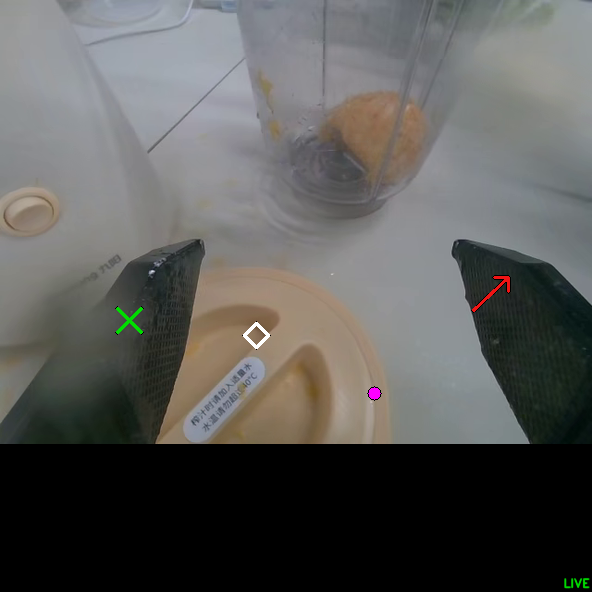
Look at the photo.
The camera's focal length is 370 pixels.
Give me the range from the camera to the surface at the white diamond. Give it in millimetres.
171 mm
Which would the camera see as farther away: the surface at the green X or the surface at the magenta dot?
the surface at the magenta dot
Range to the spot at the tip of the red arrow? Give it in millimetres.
77 mm
